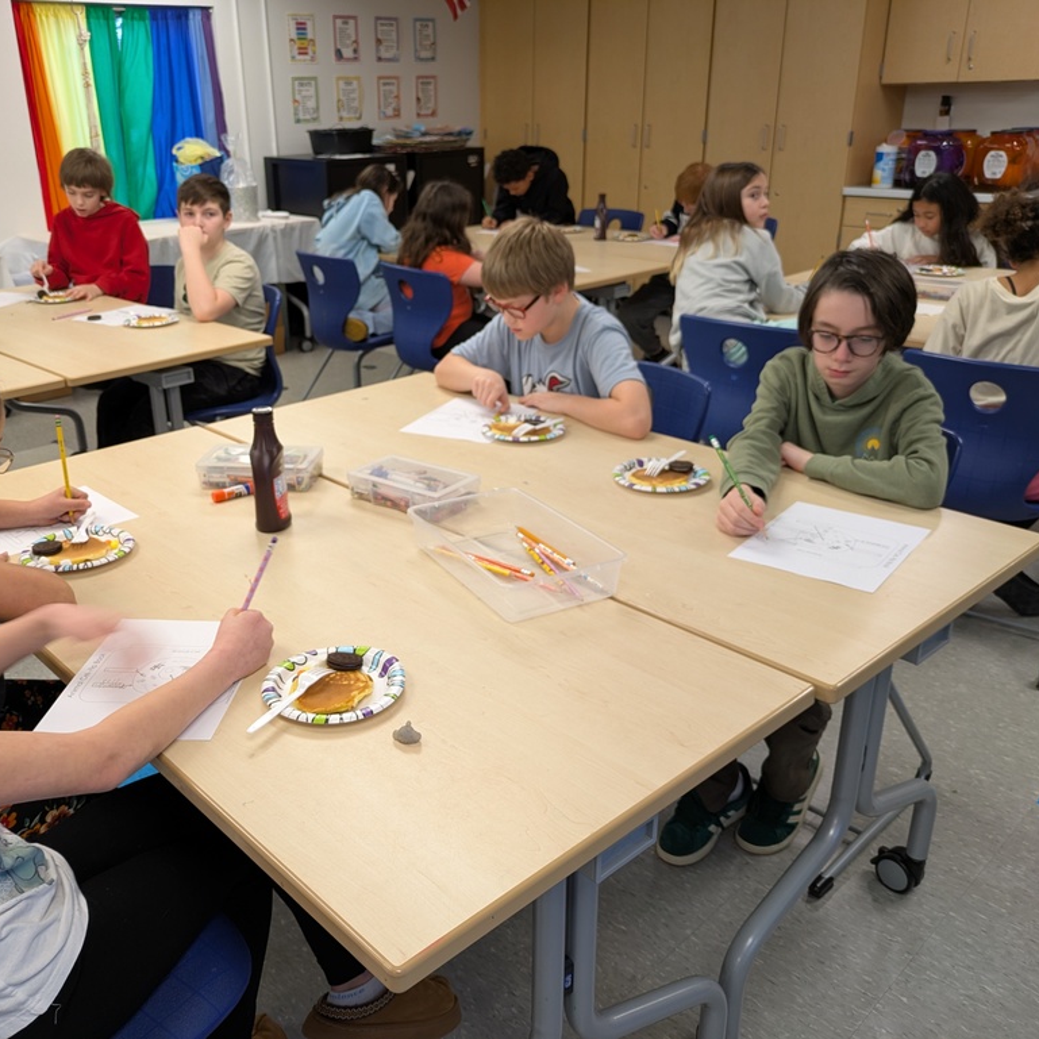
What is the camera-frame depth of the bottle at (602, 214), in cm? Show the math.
Edges: (603, 192), (600, 240)
Real size across the view ≈ 23.1 cm
Size in the image = √((603 − 600)² + (240 − 192)²) = 48 px
Focal length ≈ 1000 px
Depth = focal length × real size ÷ size in the image = 1000 × 23.1 ÷ 48 = 481.2 cm
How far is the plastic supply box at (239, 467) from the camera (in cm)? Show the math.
Edges: (196, 466), (322, 468)
Real size across the view ≈ 23.3 cm
Size in the image = √((322 − 196)² + (468 − 466)²) = 126 px
Depth = focal length × real size ÷ size in the image = 1000 × 23.3 ÷ 126 = 184.9 cm
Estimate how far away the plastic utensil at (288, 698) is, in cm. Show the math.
Edges: (249, 734), (322, 667)
Real size across the view ≈ 11.4 cm
Size in the image = √((322 − 249)² + (734 − 667)²) = 99 px
Depth = focal length × real size ÷ size in the image = 1000 × 11.4 ÷ 99 = 115.2 cm
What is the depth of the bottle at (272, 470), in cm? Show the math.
Edges: (263, 407), (274, 534)
Real size across the view ≈ 20.8 cm
Size in the image = √((274 − 263)² + (534 − 407)²) = 127 px
Depth = focal length × real size ÷ size in the image = 1000 × 20.8 ÷ 127 = 163.8 cm
